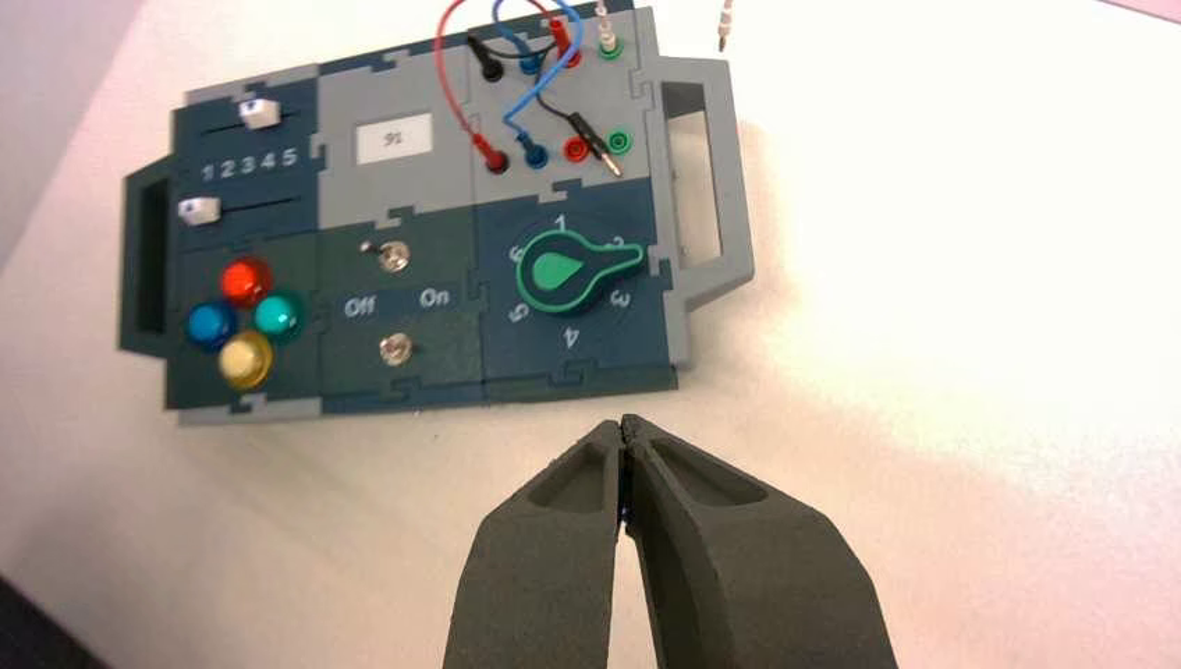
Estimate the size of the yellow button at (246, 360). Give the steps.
True span ≈ 3.1 cm
Edge pixels: (221, 373), (271, 348)
Span in pixels = √((271 − 221)² + (373 − 348)²) = 56 px
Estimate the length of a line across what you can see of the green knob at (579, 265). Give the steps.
True span ≈ 3.7 cm
Edge pixels: (571, 311), (585, 239)
Span in pixels = √((585 − 571)² + (311 − 239)²) = 73 px
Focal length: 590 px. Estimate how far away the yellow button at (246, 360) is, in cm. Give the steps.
Distance from the camera = focal length × true span ÷ span in pixels = 590 × 3.1 ÷ 56 = 32.7 cm
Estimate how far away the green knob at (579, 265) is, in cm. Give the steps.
Distance from the camera = focal length × true span ÷ span in pixels = 590 × 3.7 ÷ 73 = 29.9 cm
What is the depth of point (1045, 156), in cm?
35.3
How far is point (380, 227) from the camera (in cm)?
34.4
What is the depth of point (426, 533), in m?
0.405
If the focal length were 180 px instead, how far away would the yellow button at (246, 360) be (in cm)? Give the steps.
Distance from the camera = focal length × true span ÷ span in pixels = 180 × 3.1 ÷ 56 = 10.0 cm
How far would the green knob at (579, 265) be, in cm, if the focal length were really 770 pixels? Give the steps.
Distance from the camera = focal length × true span ÷ span in pixels = 770 × 3.7 ÷ 73 = 39.0 cm
